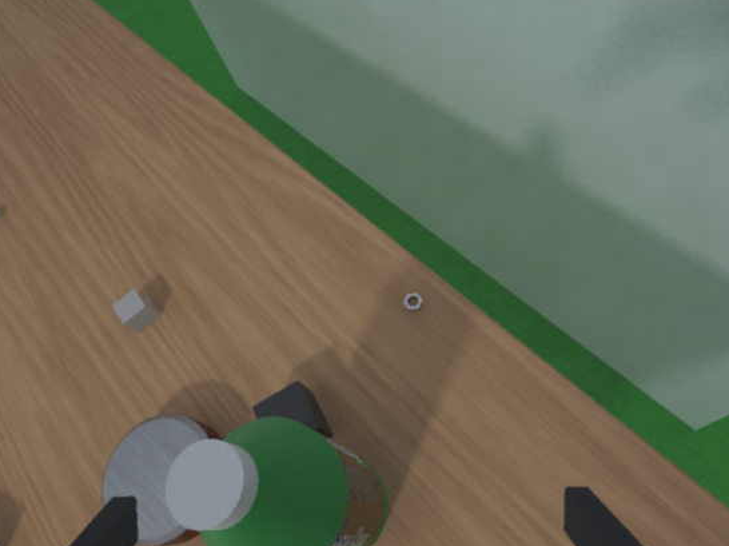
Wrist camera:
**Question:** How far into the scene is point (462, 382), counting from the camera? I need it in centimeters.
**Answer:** 36.8 centimeters

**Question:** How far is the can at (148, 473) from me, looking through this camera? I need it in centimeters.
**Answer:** 34.9 centimeters

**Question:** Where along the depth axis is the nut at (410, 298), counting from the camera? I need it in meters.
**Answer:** 0.401 meters

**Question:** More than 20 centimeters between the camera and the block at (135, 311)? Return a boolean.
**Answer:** true

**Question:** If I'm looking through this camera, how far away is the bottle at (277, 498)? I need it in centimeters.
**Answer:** 20.1 centimeters

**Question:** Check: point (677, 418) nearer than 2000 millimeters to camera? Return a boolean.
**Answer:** true

